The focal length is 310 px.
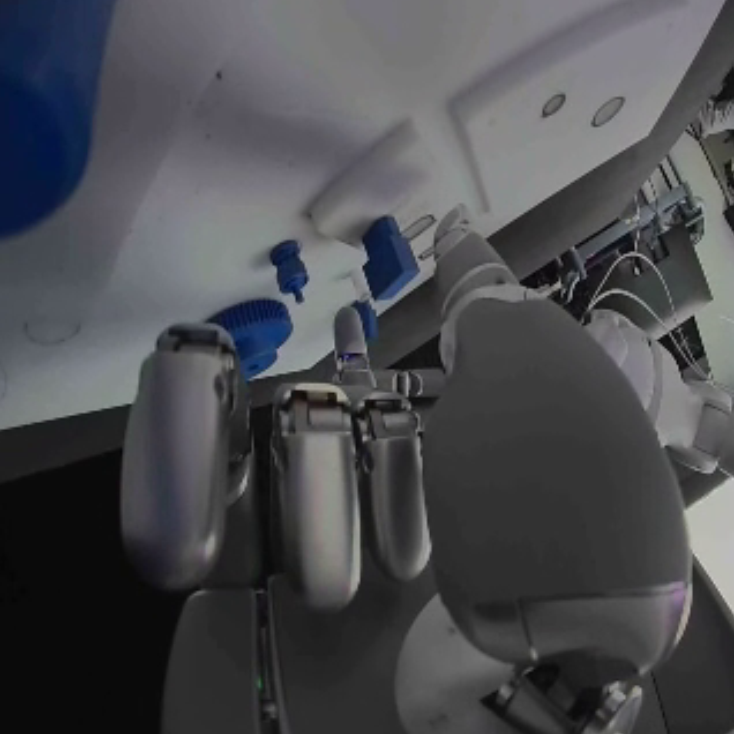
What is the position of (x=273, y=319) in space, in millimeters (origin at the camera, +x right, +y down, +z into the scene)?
(-51, -20, 165)

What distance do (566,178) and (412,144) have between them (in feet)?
0.56

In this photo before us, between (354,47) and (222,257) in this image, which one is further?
(222,257)

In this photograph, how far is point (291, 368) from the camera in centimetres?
31.5

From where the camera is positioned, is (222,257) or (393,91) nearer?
(393,91)

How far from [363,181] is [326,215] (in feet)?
0.06

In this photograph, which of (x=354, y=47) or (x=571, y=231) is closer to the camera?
(x=354, y=47)

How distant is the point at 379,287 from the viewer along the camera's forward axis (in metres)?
0.13

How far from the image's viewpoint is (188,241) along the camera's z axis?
9.8 cm

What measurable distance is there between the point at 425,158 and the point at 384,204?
0.077 ft

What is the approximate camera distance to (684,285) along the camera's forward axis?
3.033 feet

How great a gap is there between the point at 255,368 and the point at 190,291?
64 mm

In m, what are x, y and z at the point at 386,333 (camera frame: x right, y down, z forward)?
(0.027, -0.037, 0.426)

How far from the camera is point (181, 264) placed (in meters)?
0.11

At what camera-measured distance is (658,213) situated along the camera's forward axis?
0.89 m

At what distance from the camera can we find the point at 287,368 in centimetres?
30.6

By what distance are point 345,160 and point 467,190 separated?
83 mm

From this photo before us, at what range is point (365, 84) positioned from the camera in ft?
0.25

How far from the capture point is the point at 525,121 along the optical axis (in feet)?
0.34

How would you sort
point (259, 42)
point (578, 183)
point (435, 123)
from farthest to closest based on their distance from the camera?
point (578, 183) → point (435, 123) → point (259, 42)

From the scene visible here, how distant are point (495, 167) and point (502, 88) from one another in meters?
0.05

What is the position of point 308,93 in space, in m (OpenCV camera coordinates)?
(-0.018, -0.058, 0.071)

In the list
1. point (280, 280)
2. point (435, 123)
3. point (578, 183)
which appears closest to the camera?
point (435, 123)
